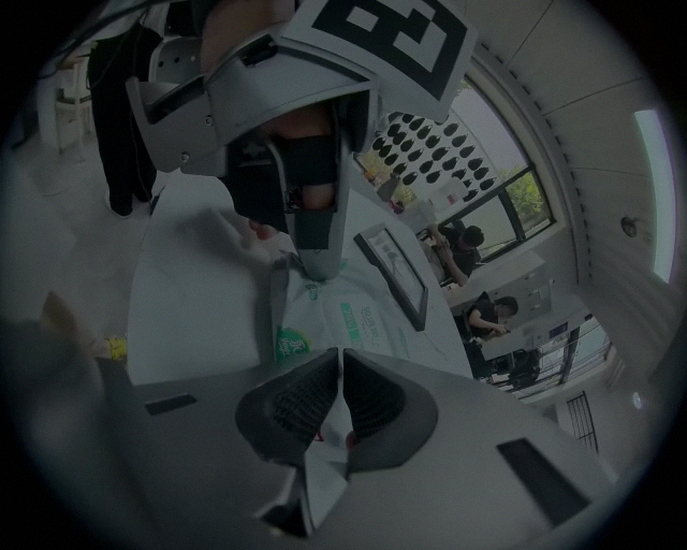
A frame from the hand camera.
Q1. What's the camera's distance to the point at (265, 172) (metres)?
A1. 0.09 m

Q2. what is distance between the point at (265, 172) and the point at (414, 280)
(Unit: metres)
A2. 0.36 m

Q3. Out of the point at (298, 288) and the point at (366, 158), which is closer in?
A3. the point at (298, 288)

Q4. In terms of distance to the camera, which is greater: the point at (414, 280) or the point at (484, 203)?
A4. the point at (484, 203)

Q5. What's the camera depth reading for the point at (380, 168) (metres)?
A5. 2.22 m

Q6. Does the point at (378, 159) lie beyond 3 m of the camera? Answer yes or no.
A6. no

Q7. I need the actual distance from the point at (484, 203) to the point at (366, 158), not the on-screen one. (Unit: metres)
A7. 1.90 m

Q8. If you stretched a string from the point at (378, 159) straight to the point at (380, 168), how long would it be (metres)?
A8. 0.14 m

